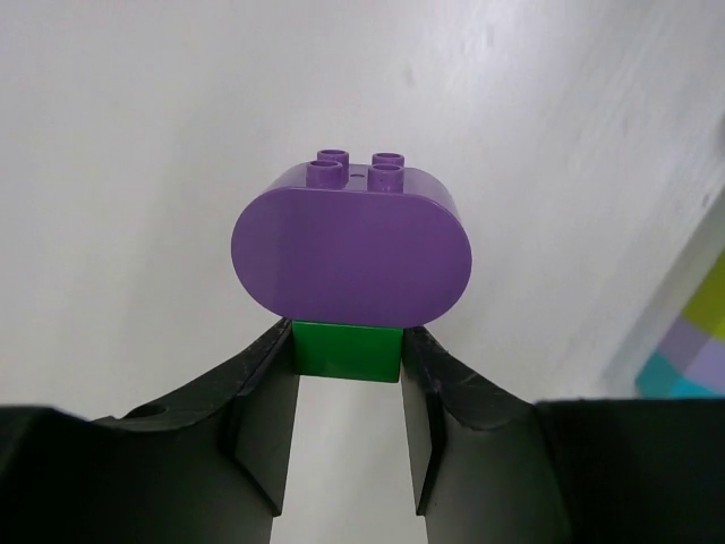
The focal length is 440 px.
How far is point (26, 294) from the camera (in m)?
0.327
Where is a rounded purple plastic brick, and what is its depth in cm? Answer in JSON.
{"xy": [354, 252], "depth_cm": 11.7}
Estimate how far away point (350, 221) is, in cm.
11.4
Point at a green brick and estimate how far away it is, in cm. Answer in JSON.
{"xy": [348, 351], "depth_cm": 13.4}
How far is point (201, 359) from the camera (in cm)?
29.5
